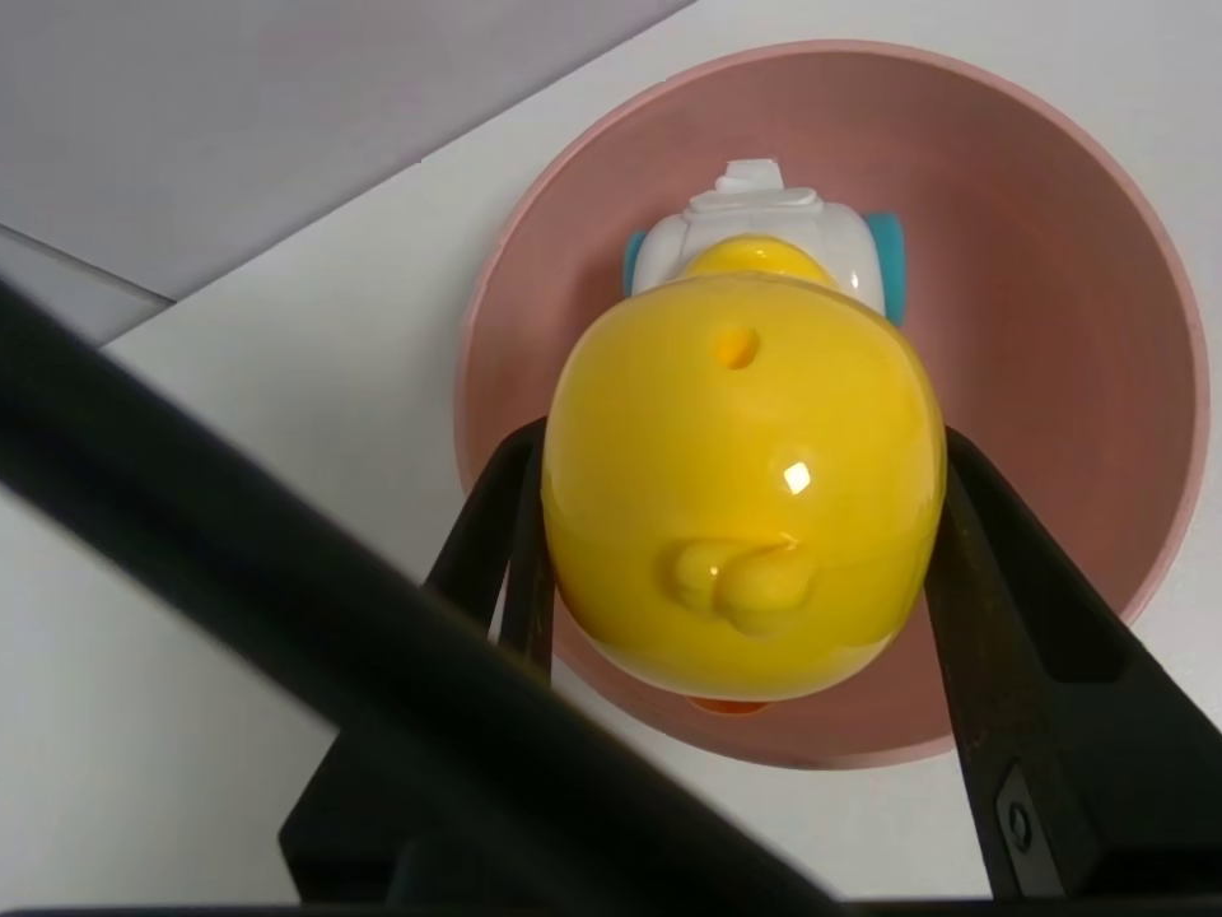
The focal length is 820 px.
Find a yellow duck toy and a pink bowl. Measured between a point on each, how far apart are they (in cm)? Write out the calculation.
Yellow duck toy: at (742, 460), depth ≈ 9.2 cm
Pink bowl: at (1053, 329), depth ≈ 18.5 cm
Offset across the image ≈ 8.5 cm
Depth offset = 18.5 - 9.2 = 9.3 cm
Straight-line distance = √(offset across the image² + depth offset²) = √(8.5² + 9.3²) = 12.6 cm
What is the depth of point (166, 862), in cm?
25.2
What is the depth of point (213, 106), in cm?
21.8
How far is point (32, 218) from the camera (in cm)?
22.2
